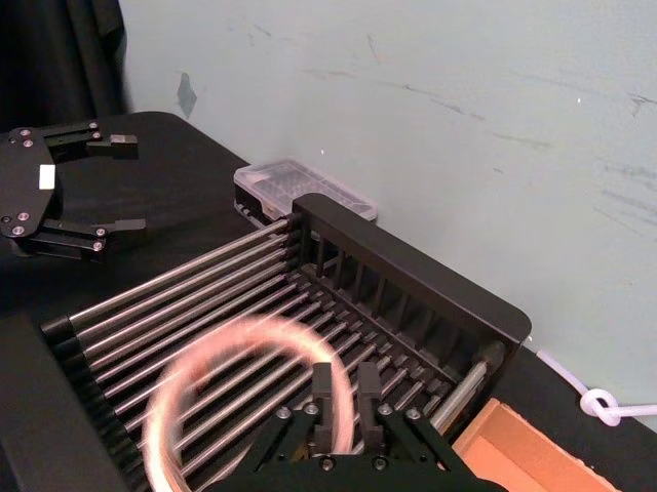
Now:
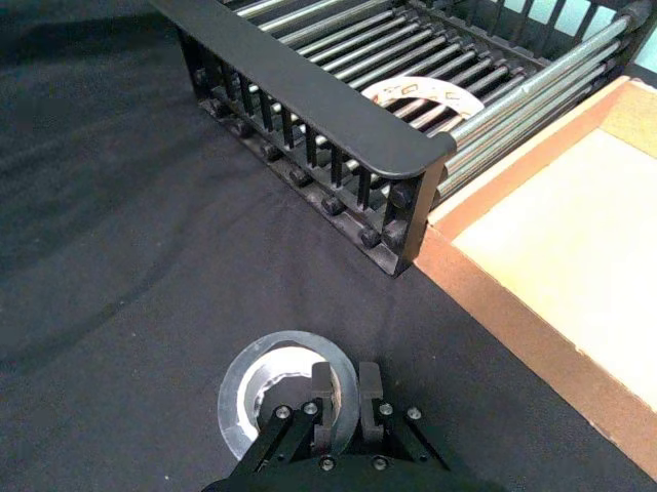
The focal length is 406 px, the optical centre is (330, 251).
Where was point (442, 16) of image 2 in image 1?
[331, 288]
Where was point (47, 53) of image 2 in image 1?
out of view
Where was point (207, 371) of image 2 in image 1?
out of view
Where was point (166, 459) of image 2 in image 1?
out of view
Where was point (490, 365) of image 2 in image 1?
out of view
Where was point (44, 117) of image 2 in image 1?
out of view
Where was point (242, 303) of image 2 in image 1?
out of view
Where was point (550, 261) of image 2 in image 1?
out of view
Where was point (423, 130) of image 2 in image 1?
hidden
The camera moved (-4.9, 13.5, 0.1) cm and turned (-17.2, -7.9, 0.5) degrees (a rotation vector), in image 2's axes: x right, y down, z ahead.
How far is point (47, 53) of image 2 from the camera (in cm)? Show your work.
Same point in image 1: out of view, so can't triangulate
Depth ≈ 36.8 cm
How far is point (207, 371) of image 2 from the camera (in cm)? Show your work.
Same point in image 1: out of view, so can't triangulate
Depth ≈ 19.6 cm
